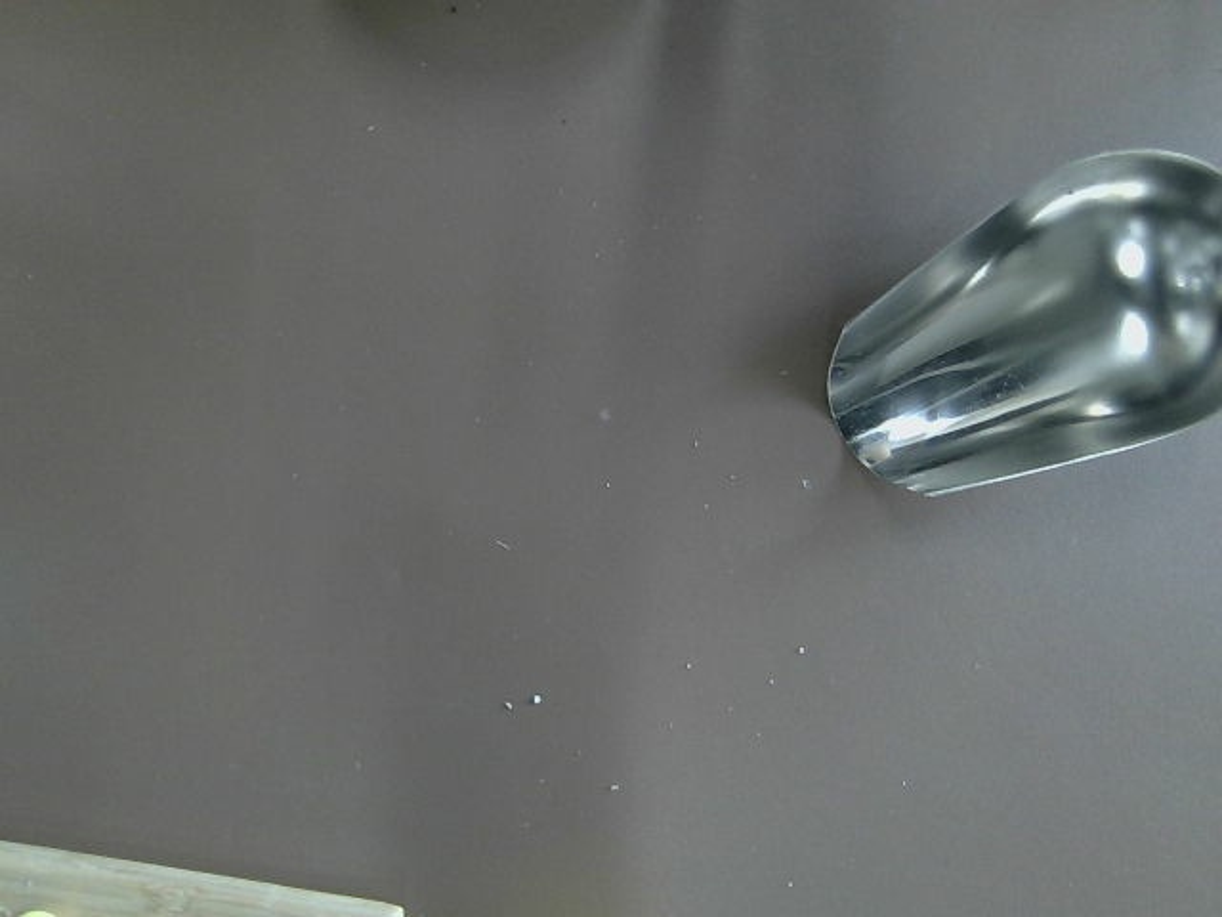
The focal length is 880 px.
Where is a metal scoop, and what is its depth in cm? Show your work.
Pixel: (1054, 339)
Endpoints: (1004, 207), (1068, 463)
Apparent size = √((1068 − 1004)² + (463 − 207)²) = 264 px
Physical size ≈ 9.4 cm
Distance = focal length × physical size / apparent size = 880 × 9.4 / 264 = 31.3 cm
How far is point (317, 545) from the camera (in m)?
0.35
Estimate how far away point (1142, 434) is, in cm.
30.6
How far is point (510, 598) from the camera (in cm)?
34.1
